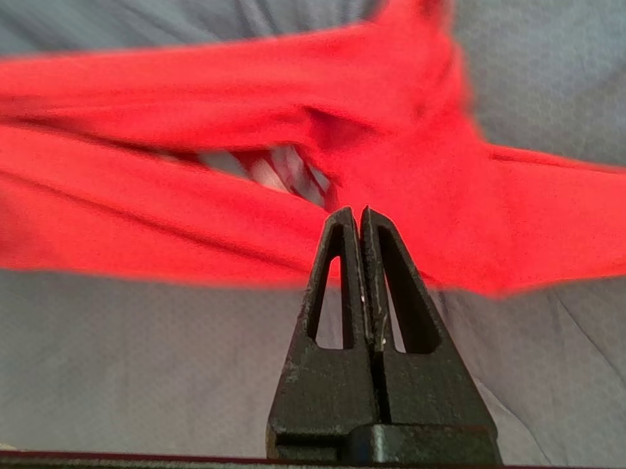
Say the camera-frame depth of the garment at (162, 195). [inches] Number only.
11.7

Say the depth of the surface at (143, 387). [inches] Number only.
14.0

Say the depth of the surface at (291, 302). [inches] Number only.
12.7

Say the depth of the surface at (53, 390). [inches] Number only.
15.0

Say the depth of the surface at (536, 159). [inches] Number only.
10.5

